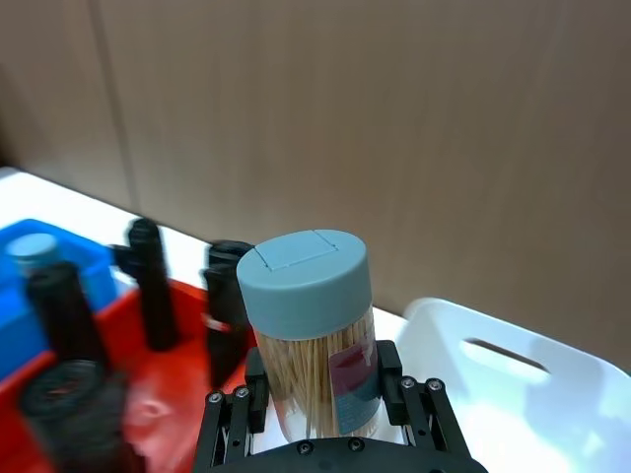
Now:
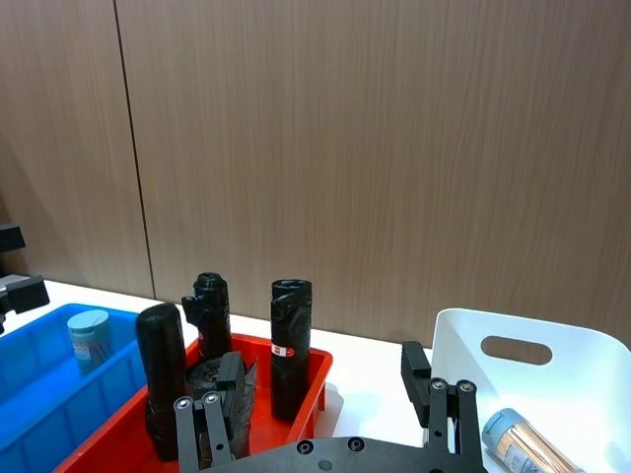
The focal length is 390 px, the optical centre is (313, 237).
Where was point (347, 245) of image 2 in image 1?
[333, 192]
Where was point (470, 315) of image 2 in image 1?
[454, 312]
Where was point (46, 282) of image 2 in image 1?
[34, 180]
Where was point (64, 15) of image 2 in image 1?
out of view
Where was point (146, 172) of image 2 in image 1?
[115, 72]
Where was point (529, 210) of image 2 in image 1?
[570, 187]
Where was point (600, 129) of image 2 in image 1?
out of view
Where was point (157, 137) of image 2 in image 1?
[122, 28]
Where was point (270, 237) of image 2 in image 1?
[248, 169]
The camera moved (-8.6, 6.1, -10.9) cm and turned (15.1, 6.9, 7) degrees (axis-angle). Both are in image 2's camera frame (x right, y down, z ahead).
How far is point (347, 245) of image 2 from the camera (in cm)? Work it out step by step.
Match in image 1: (333, 192)
Lens distortion: small
Corrected for the turn = (333, 192) rotated by (-15.1, -6.9, -7) degrees = (286, 296)
Disparity in x = 286 - 347 = -61 px
Pixels from centre = 286 - 313 = -27 px
Depth = (focal length * move right - pixels from centre * move ahead) / disparity = (390 * (-8.6) - (-27) * (-10.9)) / (-61) = (-3354 - 294.3) / (-61) = -3648.3 / (-61) = 59.8 cm
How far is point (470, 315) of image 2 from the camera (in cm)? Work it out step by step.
Match in image 1: (454, 312)
Lens distortion: small
Corrected for the turn = (454, 312) rotated by (-15.1, -6.9, -7) degrees = (427, 405)
Disparity in y = 405 - 315 = 90 px
Pixels from centre = 405 - 237 = 168 px
Depth = (focal length * move down - pixels from centre * move ahead) / disparity = (390 * 6.1 - 168 * (-10.9)) / 90 = (2379 - (-1831.2)) / 90 = 4210.2 / 90 = 46.8 cm
